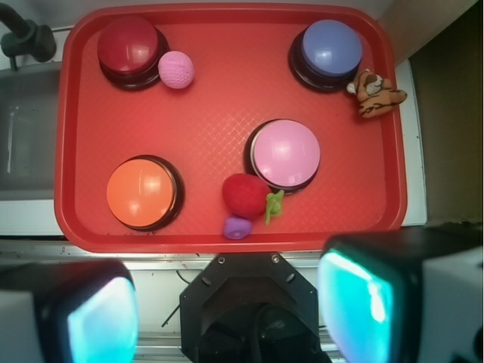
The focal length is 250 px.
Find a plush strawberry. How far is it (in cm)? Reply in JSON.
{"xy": [247, 195], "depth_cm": 25.3}
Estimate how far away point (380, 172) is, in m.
0.297
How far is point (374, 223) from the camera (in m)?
0.292
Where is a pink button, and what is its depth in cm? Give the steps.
Position in the image: (286, 154)
Opposite edges: (251, 142), (318, 167)
Apparent size = sqrt((318 - 251)**2 + (167 - 142)**2) = 72 px
Actual size ~ 7.6 cm
Depth = focal length * actual size / apparent size = 250 * 7.6 / 72 = 26.4 cm
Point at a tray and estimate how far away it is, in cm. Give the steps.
Position in the image: (76, 113)
Opposite edges: (58, 130), (400, 125)
Apparent size = sqrt((400 - 58)**2 + (130 - 125)**2) = 342 px
Actual size ~ 40.5 cm
Depth = focal length * actual size / apparent size = 250 * 40.5 / 342 = 29.6 cm
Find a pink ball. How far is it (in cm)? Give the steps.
Position in the image: (175, 69)
Opposite edges: (176, 51), (176, 88)
Apparent size = 88 - 51 = 37 px
Actual size ~ 4.0 cm
Depth = focal length * actual size / apparent size = 250 * 4.0 / 37 = 27.0 cm
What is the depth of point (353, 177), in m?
0.295
